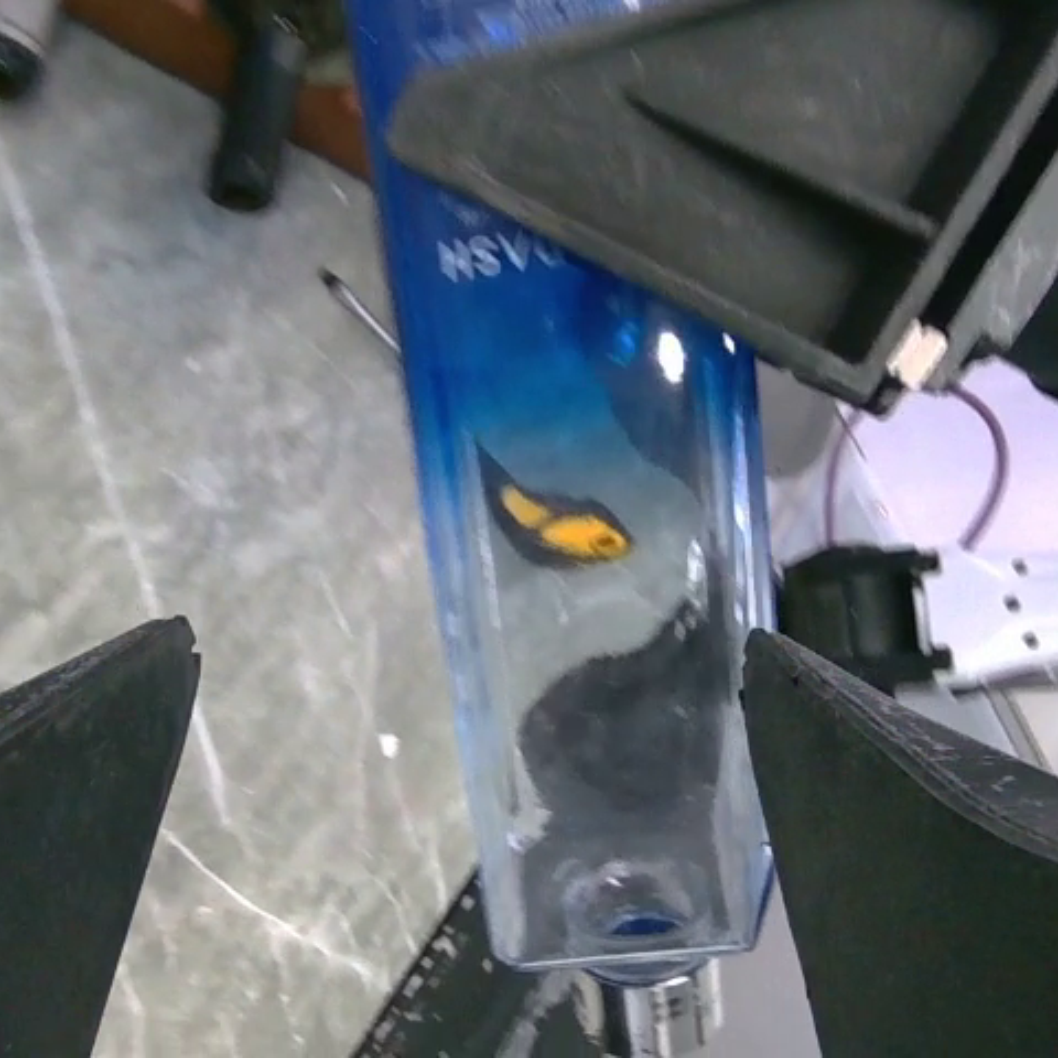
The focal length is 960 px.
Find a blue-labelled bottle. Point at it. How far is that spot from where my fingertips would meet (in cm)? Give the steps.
Where the fingertips would meet: pixel (465, 647), depth ≈ 14.9 cm
Blue-labelled bottle: pixel (580, 391), depth ≈ 15.7 cm
Ahead = object depth − fingertip depth = 15.7 − 14.9 = 0.8 cm
Right of the fingertips ≈ 1.9 cm
Down from the fingertips ≈ -4.1 cm
Distance = √(ahead² + right² + down²) = √(0.8² + 1.9² + (-4.1)²) = 4.6 cm
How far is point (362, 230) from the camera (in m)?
0.470
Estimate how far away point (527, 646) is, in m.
0.169
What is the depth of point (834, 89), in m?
0.135
